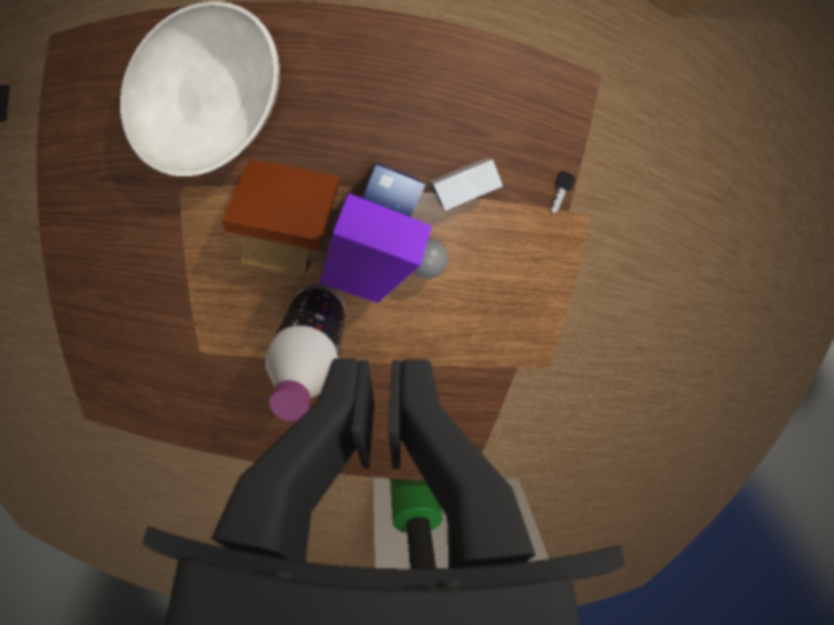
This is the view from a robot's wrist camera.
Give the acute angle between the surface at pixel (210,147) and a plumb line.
58°

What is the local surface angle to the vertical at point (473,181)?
90°

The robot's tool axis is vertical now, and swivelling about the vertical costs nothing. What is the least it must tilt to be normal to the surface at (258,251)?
0°

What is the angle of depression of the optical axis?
64°

